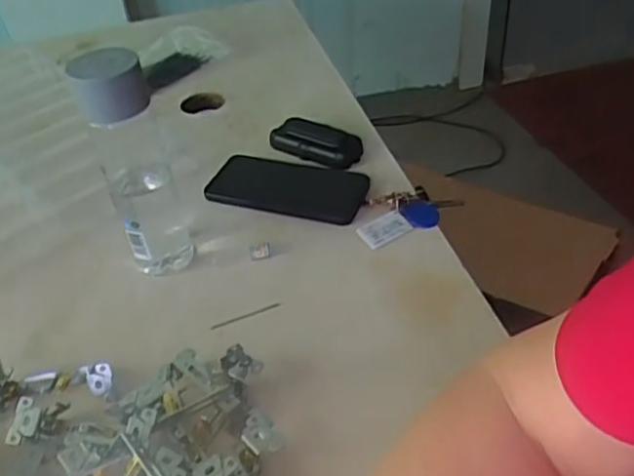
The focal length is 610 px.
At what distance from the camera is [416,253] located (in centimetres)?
57.0

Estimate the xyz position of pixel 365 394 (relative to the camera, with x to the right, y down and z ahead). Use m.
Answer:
(0.037, 0.119, 0.462)

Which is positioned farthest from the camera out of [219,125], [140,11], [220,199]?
[140,11]

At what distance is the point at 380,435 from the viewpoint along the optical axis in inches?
17.17

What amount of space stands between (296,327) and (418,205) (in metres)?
0.19

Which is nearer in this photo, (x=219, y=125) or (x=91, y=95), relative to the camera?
(x=91, y=95)

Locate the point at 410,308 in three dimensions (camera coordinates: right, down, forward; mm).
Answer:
(79, 60, 519)

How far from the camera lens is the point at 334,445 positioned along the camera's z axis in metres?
0.43

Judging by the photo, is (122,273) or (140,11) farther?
(140,11)

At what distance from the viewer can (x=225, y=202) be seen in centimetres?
64.3

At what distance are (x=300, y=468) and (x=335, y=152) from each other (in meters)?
0.36

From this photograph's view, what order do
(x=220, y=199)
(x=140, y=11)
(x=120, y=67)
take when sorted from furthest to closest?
(x=140, y=11) → (x=220, y=199) → (x=120, y=67)

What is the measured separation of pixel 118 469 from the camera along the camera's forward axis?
398mm

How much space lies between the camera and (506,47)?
2.63 metres

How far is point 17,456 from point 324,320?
248 millimetres

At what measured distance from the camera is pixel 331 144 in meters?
0.68

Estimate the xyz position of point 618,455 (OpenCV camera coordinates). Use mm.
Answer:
(166, 120, 336)

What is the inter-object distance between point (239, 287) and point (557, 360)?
0.948 ft

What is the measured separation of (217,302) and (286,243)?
0.10 metres

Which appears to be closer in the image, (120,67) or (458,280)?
(120,67)

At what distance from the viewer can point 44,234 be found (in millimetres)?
612

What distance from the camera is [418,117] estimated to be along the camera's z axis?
2.43 metres

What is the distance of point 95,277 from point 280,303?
0.592 ft
